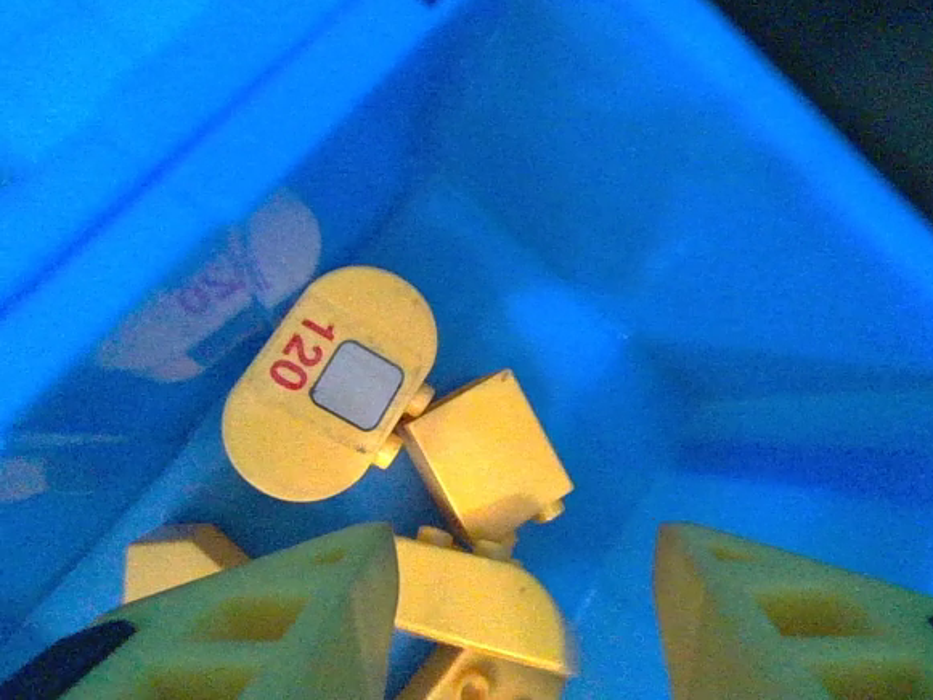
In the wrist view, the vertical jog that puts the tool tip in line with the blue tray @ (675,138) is 49 millimetres up.
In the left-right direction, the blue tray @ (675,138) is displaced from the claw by 31 millimetres to the right.
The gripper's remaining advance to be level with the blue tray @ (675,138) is 64 millimetres.
